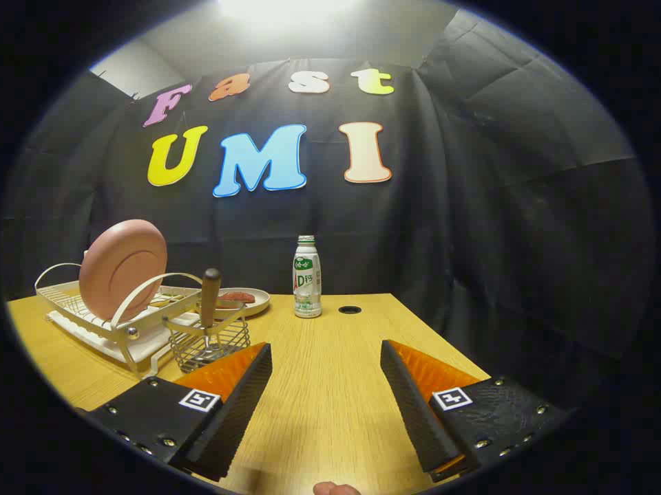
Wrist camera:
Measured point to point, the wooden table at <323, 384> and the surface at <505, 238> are 23.2 inches apart.
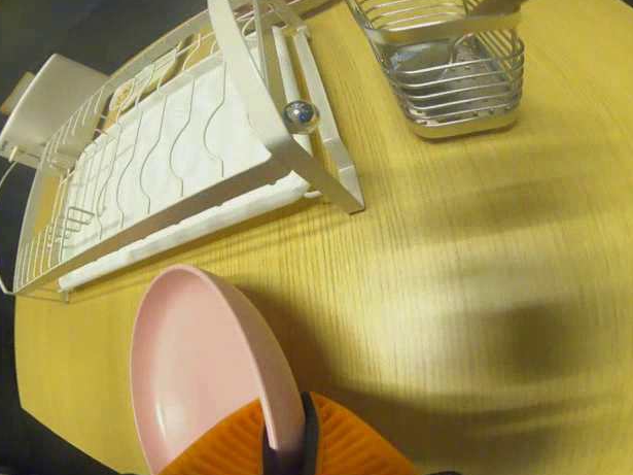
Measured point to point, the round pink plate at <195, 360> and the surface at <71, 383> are 10.3 inches apart.
